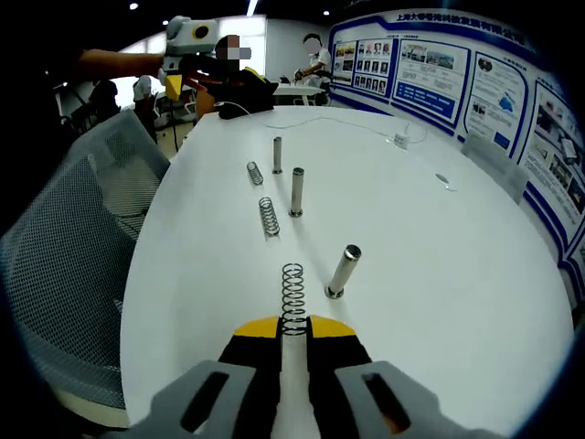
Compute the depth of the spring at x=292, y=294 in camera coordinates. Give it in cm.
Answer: I'd say 15.7 centimeters.
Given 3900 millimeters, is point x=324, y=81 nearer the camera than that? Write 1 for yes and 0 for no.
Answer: 1
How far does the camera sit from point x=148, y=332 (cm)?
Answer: Depth: 11.3 centimeters.
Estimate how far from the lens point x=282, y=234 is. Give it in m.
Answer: Estimated at 0.207 meters.
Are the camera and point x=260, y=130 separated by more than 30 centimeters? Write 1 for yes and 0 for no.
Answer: 1
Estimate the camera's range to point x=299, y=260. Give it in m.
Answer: About 0.184 meters from the camera.
